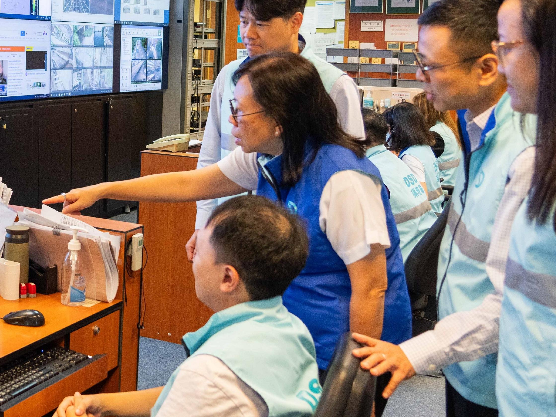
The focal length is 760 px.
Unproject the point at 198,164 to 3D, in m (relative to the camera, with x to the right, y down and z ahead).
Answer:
(-0.33, -0.18, 3.14)

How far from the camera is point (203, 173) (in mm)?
2314

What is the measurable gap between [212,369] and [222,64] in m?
7.96

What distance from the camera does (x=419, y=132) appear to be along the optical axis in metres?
3.72

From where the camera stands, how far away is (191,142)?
4.04m

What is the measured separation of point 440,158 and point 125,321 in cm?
259

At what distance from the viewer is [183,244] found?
3683mm

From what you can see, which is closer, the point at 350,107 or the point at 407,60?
the point at 350,107

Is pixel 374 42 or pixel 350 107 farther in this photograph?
pixel 374 42

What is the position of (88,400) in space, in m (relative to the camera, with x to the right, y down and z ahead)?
(-0.39, 0.39, 1.56)

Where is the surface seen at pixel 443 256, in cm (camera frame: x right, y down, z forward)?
(35, 10, 167)

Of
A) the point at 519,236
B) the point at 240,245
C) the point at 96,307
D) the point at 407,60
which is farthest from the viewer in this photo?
the point at 407,60

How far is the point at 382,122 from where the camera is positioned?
319cm

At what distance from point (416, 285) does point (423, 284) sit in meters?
0.04

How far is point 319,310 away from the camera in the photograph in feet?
5.45

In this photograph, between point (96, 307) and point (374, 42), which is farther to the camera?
point (374, 42)

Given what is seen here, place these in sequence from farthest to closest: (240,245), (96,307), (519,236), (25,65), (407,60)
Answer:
(407,60), (25,65), (96,307), (240,245), (519,236)

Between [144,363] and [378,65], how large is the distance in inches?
203

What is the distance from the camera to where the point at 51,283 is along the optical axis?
2.25 meters

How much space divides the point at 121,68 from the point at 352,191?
5.80 metres

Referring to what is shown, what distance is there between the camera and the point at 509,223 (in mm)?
1320

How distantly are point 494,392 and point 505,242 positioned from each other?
287 millimetres

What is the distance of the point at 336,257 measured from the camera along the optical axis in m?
1.64
